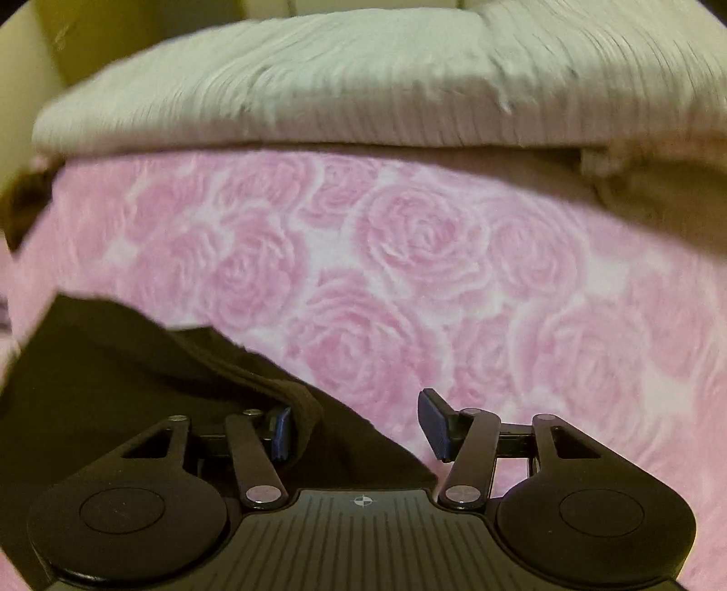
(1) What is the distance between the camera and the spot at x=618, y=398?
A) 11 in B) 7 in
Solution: B
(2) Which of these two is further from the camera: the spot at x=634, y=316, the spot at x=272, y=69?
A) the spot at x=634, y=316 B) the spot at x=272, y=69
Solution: B
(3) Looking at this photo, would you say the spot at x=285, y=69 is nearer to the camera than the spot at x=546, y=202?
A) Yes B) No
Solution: B
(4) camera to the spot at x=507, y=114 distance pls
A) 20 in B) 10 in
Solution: B
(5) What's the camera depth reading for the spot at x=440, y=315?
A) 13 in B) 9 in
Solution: B
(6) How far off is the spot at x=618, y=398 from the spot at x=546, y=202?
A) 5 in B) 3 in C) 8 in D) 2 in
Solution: C
